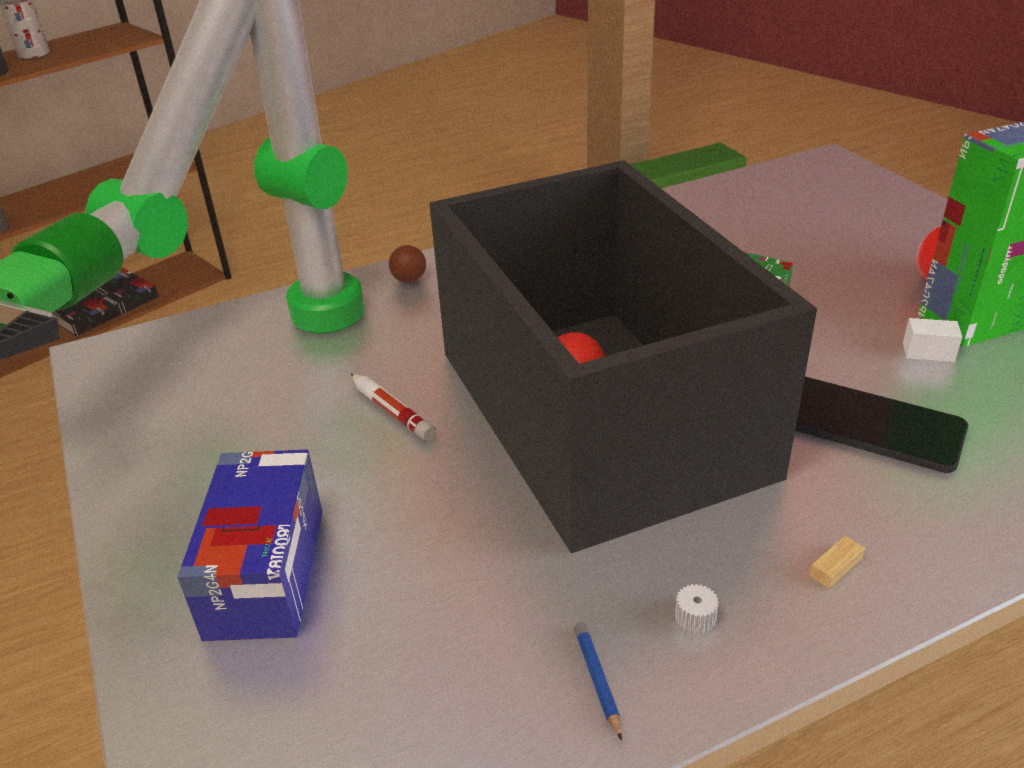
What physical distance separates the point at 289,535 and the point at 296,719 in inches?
4.90

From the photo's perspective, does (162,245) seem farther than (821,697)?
Yes

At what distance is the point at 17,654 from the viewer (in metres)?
1.540

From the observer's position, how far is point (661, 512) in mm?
746

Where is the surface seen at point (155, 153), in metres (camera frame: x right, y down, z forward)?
(-0.319, -0.206, 0.838)

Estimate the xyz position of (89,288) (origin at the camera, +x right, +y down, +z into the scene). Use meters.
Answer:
(-0.353, -0.080, 0.782)

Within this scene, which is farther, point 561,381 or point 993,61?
point 993,61

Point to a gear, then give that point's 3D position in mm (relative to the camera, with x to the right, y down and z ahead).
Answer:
(696, 608), at (130, 158, 660)

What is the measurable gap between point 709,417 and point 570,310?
297 mm

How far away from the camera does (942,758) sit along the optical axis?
1.326 m

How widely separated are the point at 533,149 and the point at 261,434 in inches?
95.10

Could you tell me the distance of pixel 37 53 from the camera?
2033 millimetres

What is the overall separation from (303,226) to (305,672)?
461mm

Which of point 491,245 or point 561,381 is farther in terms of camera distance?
point 491,245

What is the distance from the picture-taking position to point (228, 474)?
0.716 m

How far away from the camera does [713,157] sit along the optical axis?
7.650 ft

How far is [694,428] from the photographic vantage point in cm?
70.6

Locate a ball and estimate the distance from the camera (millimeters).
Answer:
(407, 264), 1045 millimeters

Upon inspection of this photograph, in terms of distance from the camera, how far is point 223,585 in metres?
0.641
